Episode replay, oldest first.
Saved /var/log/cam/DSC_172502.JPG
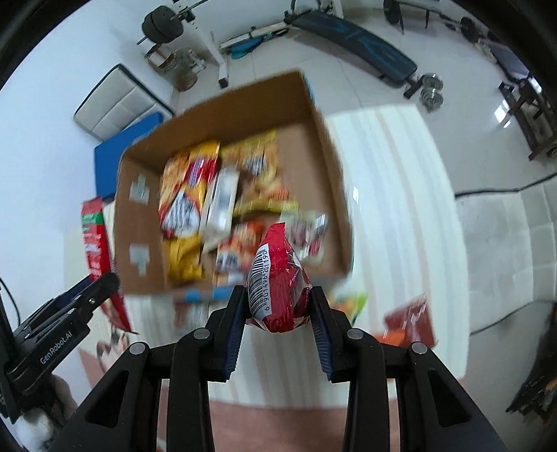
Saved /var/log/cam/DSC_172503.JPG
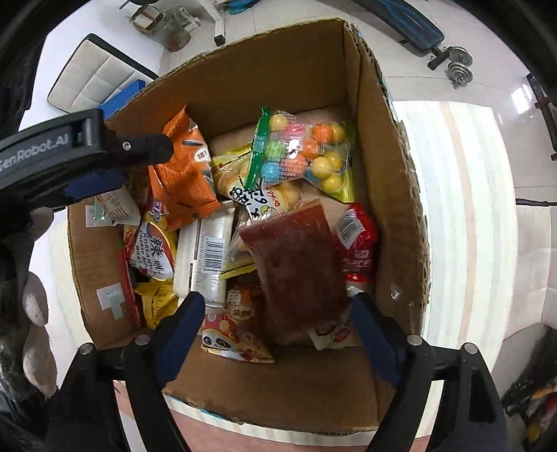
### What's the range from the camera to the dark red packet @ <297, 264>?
Around 14.8 centimeters.

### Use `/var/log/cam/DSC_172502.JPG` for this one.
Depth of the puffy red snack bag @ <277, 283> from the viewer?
Somewhere near 9.7 centimeters.

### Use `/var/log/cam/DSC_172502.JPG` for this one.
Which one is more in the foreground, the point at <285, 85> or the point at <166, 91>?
Should be the point at <285, 85>.

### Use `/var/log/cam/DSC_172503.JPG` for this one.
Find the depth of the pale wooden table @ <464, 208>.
Its depth is about 15.6 centimeters.

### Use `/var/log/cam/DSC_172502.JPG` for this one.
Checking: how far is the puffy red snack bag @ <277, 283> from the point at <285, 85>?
roughly 25.6 centimeters

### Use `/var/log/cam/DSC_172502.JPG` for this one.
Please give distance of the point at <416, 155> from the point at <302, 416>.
About 45.2 centimeters apart.

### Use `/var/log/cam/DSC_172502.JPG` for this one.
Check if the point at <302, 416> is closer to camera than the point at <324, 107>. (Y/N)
Y

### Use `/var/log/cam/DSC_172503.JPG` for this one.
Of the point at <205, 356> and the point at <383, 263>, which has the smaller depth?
The closer one is the point at <383, 263>.

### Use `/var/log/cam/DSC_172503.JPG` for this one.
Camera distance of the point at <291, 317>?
Depth: 15.4 centimeters.

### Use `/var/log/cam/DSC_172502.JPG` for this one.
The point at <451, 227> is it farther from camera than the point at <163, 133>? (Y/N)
N

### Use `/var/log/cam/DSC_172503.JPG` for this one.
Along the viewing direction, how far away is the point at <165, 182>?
Maybe 15.4 centimeters.

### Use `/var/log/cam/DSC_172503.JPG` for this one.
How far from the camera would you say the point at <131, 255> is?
22.1 centimeters, roughly.

